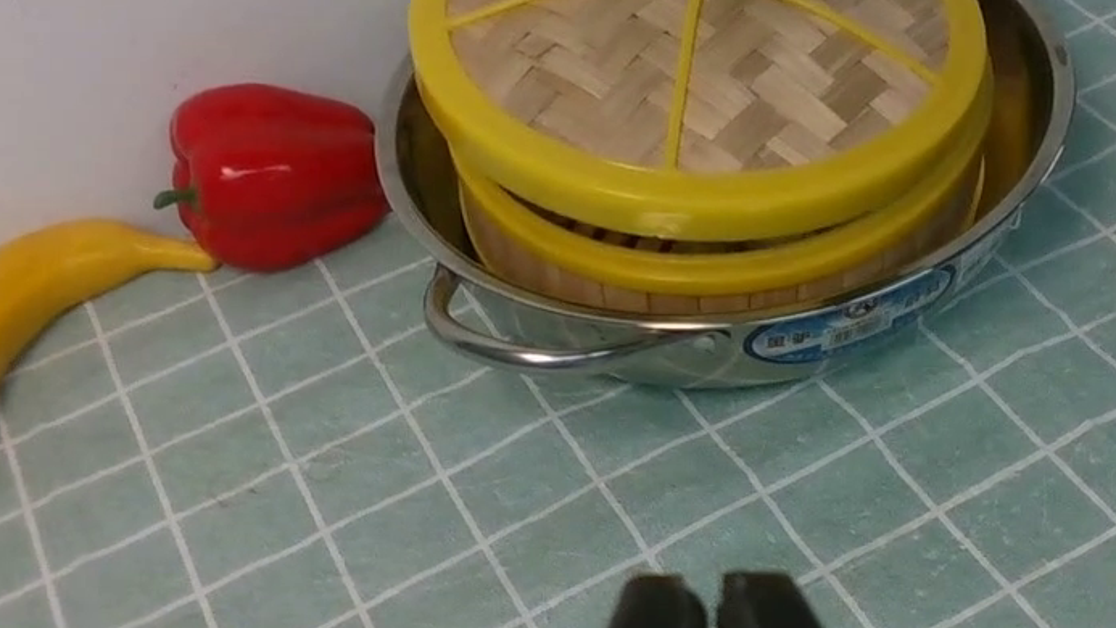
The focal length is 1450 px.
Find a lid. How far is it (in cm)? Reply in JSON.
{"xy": [722, 107], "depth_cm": 51.6}
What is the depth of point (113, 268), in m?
0.627
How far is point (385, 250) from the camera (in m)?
0.636
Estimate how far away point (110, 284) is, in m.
0.632
